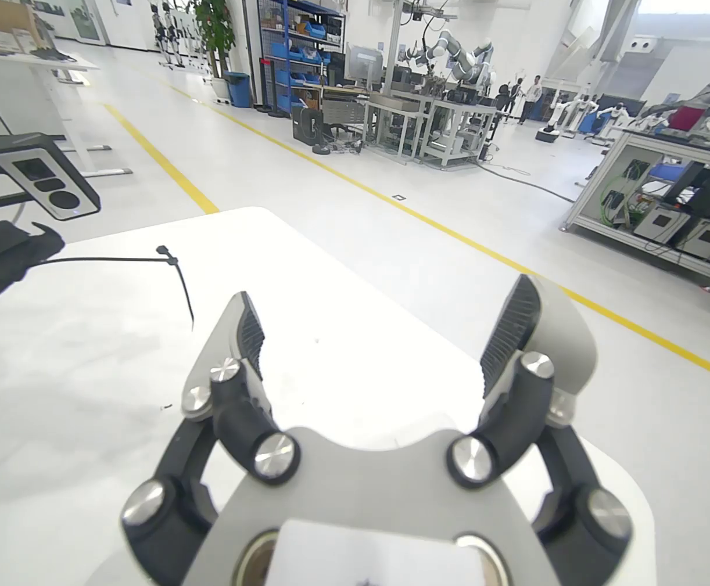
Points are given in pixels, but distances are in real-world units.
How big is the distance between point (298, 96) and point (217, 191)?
11.447 feet

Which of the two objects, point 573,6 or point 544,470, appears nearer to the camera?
point 544,470

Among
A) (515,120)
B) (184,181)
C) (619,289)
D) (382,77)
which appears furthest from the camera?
(515,120)

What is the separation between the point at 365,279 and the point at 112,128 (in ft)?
12.085

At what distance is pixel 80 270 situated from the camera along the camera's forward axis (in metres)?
0.527

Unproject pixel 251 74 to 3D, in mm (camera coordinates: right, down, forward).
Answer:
(-1876, -4050, 4656)

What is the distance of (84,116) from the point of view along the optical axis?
3.311 metres

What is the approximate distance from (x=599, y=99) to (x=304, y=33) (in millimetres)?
6129

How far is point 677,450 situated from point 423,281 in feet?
4.384

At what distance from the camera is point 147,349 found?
0.424 metres

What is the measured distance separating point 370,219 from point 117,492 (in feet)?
7.078

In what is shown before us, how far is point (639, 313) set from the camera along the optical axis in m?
1.611

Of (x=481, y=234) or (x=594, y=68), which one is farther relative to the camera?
(x=594, y=68)

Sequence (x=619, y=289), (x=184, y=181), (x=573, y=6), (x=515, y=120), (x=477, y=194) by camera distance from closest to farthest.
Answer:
(x=619, y=289) < (x=184, y=181) < (x=477, y=194) < (x=573, y=6) < (x=515, y=120)

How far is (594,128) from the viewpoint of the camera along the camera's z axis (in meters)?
5.272

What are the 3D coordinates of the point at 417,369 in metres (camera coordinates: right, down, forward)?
(0.108, 0.127, 0.439)

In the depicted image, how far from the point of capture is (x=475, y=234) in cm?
223.0

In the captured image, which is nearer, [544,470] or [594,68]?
[544,470]

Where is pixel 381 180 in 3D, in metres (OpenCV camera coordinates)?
(0.326, -1.341, 2.948)

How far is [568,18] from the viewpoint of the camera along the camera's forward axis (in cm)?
442.5

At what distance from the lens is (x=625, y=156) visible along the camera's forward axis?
1956 mm

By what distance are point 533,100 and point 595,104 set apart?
4.017 feet

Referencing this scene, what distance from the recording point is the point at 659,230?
1981 mm
